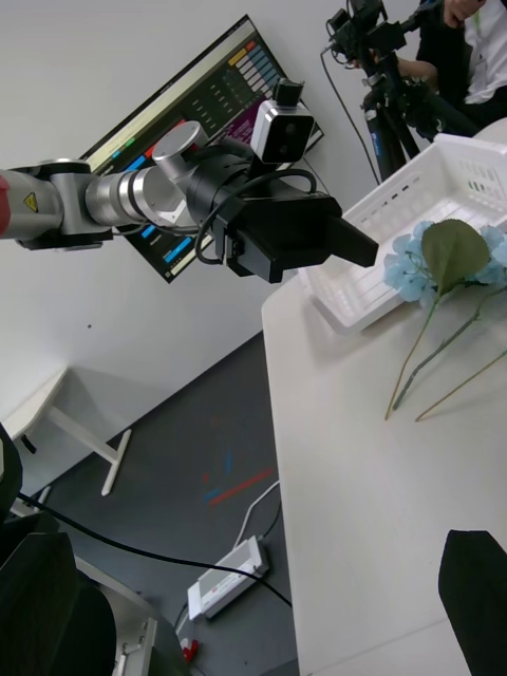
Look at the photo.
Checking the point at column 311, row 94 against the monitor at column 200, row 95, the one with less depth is the monitor at column 200, row 95.
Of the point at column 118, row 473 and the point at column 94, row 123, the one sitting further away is the point at column 118, row 473.
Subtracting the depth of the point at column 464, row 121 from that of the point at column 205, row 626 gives 1.5 ft.
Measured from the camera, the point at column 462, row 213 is 2.5 ft away.
